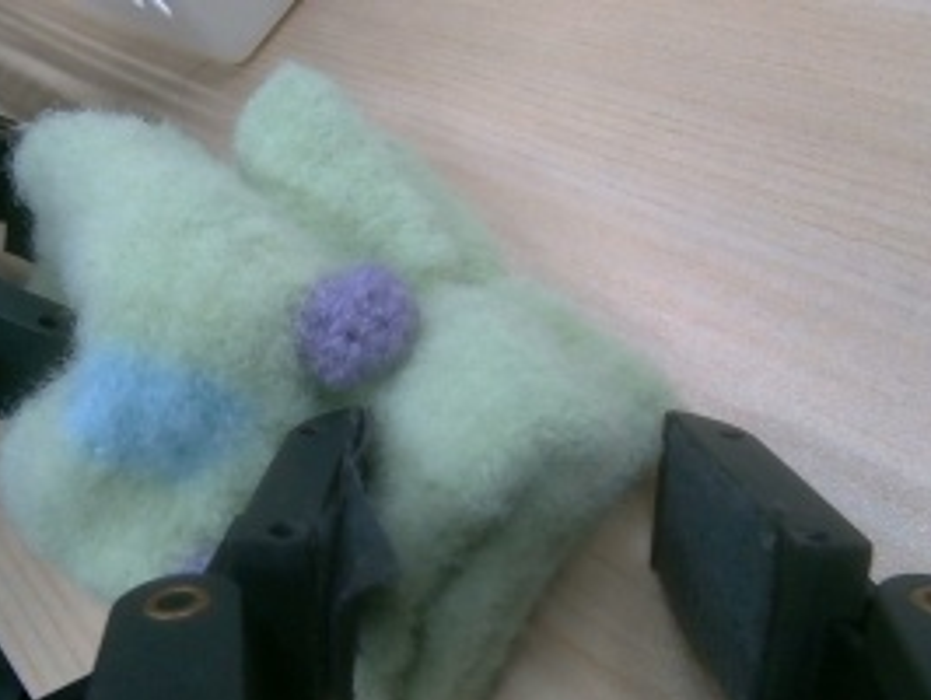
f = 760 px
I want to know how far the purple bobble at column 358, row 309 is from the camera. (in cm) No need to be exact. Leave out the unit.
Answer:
9
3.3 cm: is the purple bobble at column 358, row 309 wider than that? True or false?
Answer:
False.
